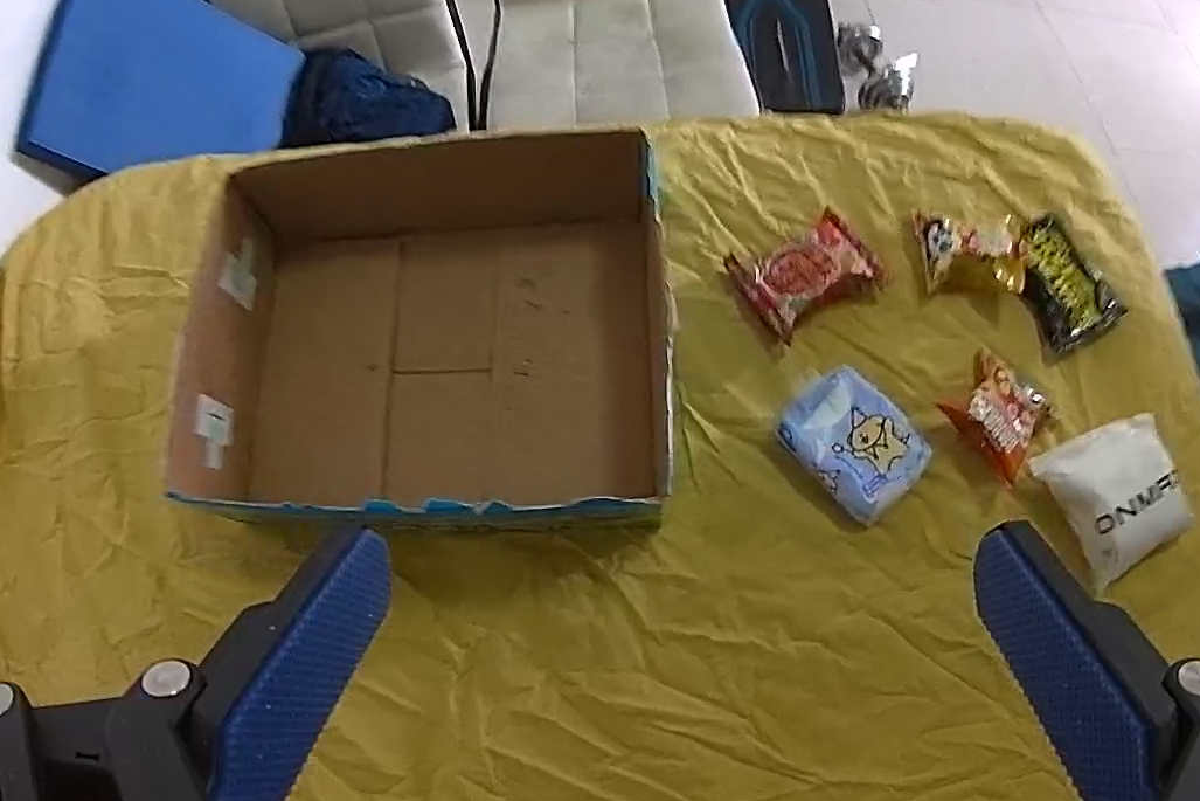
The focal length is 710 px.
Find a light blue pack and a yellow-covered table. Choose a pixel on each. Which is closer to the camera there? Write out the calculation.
Light blue pack: at (855, 447), depth ≈ 43.7 cm
Yellow-covered table: at (616, 692), depth ≈ 37.3 cm
Compare the depths: 37.3 < 43.7
Closer to the camera: yellow-covered table
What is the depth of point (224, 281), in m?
0.441
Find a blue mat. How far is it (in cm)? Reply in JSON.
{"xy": [148, 73], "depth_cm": 67.0}
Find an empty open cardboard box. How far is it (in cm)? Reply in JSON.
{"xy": [441, 342], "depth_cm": 47.0}
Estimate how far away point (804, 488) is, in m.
0.434
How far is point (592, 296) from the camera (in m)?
0.487
